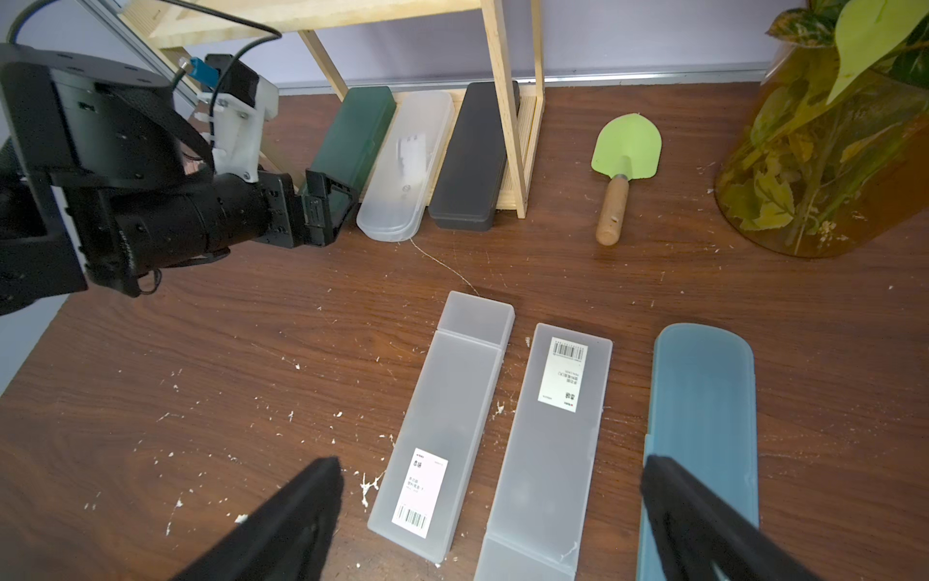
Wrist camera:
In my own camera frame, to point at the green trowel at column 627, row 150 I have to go up.
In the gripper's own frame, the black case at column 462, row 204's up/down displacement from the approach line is 7 mm up.
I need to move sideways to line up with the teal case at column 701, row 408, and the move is 181 mm right.
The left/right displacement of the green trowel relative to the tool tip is 175 mm right.
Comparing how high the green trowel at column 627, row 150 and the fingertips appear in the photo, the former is higher.
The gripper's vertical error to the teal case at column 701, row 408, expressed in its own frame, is 111 mm down.
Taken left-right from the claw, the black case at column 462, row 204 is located 21 mm left.
